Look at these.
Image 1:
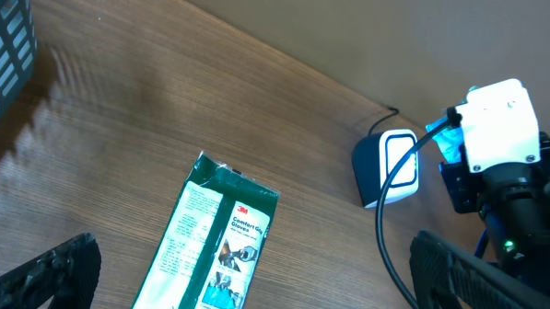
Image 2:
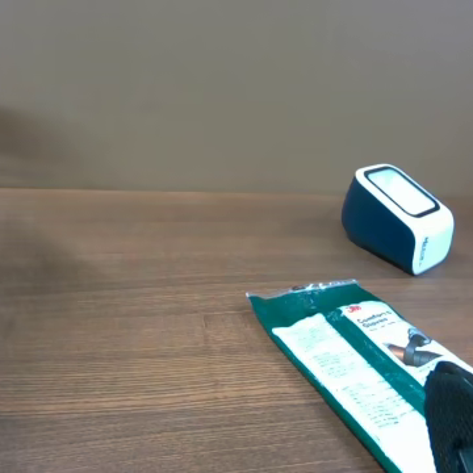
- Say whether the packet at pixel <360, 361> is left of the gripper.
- Nope.
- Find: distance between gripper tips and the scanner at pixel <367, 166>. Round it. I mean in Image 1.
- 17 inches.
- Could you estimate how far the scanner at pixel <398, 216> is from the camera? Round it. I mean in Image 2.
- 18 inches.
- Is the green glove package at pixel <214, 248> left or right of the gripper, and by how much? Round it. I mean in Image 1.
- Left 2 inches.
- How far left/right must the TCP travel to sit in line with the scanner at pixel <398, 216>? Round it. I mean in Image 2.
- Right 8 inches.
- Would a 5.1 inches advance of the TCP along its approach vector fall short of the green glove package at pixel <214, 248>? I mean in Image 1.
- Yep.
